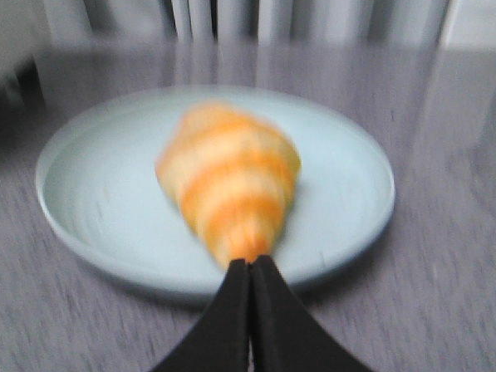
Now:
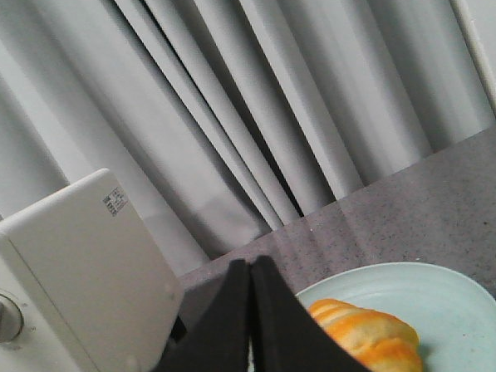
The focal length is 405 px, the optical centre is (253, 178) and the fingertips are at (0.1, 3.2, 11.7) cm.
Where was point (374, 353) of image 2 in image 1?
[259, 157]
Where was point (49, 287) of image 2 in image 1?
out of view
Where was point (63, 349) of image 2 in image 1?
out of view
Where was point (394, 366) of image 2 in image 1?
[271, 178]
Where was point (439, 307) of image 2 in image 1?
[325, 158]
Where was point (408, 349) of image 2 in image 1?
[289, 174]
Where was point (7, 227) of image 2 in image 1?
out of view
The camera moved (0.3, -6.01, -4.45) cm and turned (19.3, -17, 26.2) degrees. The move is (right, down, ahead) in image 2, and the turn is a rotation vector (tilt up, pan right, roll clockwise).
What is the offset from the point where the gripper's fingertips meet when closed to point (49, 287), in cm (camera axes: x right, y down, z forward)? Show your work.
In image 1: out of view, so can't triangulate
Estimated depth ≈ 28.8 cm
Right of the camera ≈ -14.3 cm
Down from the camera ≈ 7.7 cm
Offset = (right, down, depth) - fingertips = (-14.3, 7.7, 28.8) - (0.1, 3.2, 11.7) = (-14.4, 4.5, 17.1) cm
If I closed now, would that point be between the fingertips? no
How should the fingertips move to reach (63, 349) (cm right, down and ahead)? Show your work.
In image 1: out of view, so can't triangulate
Estimated depth ≈ 28.3 cm
Right of the camera ≈ -13.1 cm
Down from the camera ≈ 11.9 cm
Offset = (right, down, depth) - fingertips = (-13.1, 11.9, 28.3) - (0.1, 3.2, 11.7) = (-13.2, 8.7, 16.6) cm
If I closed now, would that point be between the fingertips? no
